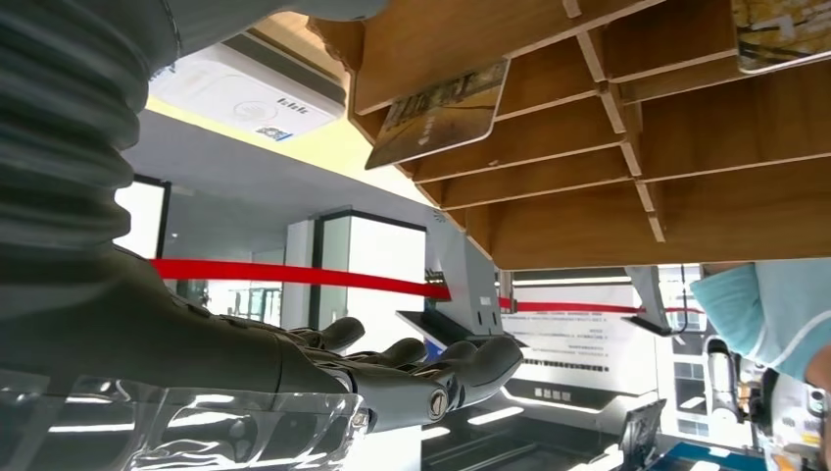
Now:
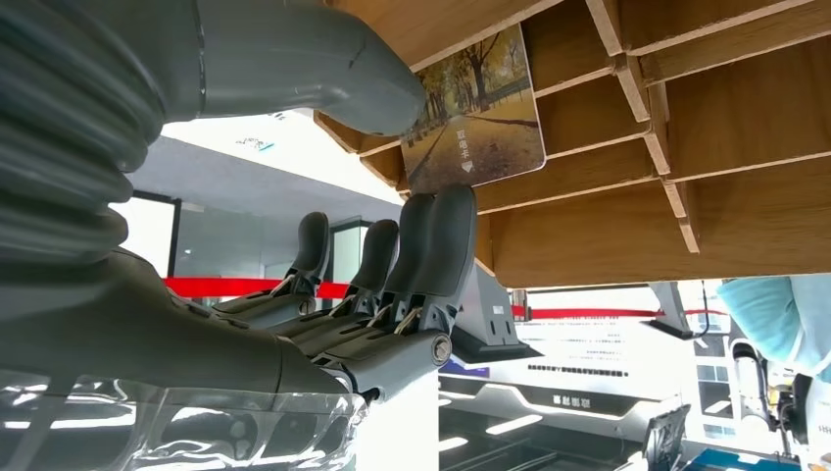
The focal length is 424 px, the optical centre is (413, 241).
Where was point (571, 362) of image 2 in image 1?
[554, 356]
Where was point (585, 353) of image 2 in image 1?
[567, 348]
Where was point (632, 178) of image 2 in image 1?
[611, 177]
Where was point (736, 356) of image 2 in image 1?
[710, 352]
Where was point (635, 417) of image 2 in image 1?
[613, 411]
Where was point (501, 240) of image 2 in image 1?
[498, 228]
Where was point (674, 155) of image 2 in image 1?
[645, 160]
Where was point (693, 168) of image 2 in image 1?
[660, 171]
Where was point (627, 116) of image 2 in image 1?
[607, 128]
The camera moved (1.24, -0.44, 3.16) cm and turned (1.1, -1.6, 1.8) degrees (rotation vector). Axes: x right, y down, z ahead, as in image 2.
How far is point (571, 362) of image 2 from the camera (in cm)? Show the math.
Same point in image 1: (554, 356)
Lens distortion: small
Corrected for the turn = (554, 356) rotated by (-1.1, 1.6, -1.8) degrees = (572, 361)
Parallax in x = 572 − 571 = 1 px, too small to triangulate
Estimated depth ≈ 601.6 cm
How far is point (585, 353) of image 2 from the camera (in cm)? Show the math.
Same point in image 1: (567, 348)
Lens distortion: small
Corrected for the turn = (567, 348) rotated by (-1.1, 1.6, -1.8) degrees = (585, 353)
Parallax in x = 585 − 585 = 0 px, too small to triangulate
Estimated depth ≈ 593.7 cm
